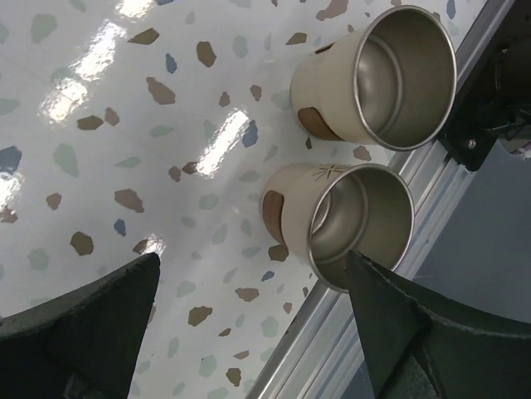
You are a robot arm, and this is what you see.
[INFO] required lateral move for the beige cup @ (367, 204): right
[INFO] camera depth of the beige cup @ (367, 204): 23 cm
